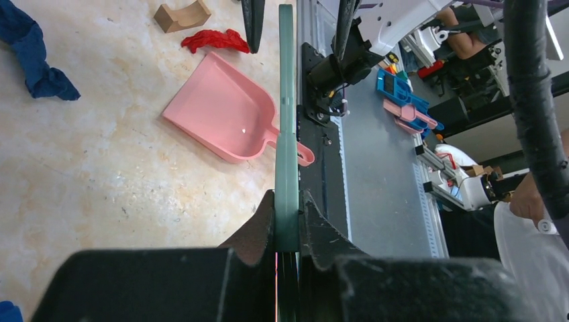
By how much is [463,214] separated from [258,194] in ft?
2.740

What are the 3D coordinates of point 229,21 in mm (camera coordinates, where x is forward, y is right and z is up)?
(483, -101, 234)

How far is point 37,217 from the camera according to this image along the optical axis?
227mm

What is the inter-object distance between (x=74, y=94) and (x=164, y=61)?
0.413 feet

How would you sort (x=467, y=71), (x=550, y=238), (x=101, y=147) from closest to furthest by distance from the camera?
(x=101, y=147) < (x=550, y=238) < (x=467, y=71)

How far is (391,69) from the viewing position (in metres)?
0.953

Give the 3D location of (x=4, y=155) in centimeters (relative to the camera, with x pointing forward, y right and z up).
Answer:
(22.6, -22.4, 0.4)

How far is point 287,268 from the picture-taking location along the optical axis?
0.104 meters

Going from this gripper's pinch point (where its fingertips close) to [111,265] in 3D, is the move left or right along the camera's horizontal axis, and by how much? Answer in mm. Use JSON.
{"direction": "left", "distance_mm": 20}

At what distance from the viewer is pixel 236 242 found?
0.274 ft

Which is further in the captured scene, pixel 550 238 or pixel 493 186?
pixel 493 186

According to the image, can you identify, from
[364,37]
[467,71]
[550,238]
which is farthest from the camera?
[467,71]

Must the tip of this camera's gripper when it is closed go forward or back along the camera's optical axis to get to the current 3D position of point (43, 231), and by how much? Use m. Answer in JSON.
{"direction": "forward", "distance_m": 0.078}

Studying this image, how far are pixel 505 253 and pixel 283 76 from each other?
928 millimetres

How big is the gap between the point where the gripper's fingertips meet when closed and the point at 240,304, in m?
0.105

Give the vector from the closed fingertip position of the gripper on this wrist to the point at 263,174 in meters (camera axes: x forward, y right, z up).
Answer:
(0.269, -0.037, 0.000)

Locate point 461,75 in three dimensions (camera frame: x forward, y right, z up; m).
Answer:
(4.749, 2.843, 1.414)

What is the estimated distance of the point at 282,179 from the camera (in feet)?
0.406

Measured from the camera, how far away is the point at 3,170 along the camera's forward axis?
0.223 metres

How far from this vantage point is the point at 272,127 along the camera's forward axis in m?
0.419

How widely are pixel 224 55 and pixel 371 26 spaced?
238 millimetres

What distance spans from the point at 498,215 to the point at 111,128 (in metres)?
1.026

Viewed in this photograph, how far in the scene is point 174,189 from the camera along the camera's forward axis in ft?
1.034

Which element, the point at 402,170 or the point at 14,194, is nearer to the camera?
the point at 14,194

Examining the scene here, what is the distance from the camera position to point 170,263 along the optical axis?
3.3 cm

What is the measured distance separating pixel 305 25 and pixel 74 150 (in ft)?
1.840

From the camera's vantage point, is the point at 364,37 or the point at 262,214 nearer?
the point at 262,214
